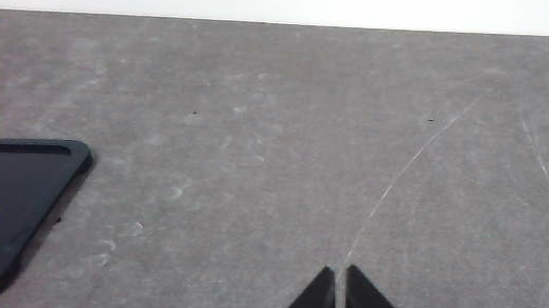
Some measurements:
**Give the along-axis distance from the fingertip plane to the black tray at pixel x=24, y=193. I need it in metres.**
0.189 metres.

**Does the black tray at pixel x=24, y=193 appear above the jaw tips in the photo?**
Yes.

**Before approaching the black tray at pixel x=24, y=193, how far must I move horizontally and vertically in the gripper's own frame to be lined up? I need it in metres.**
Left by 0.211 metres, down by 0.060 metres.

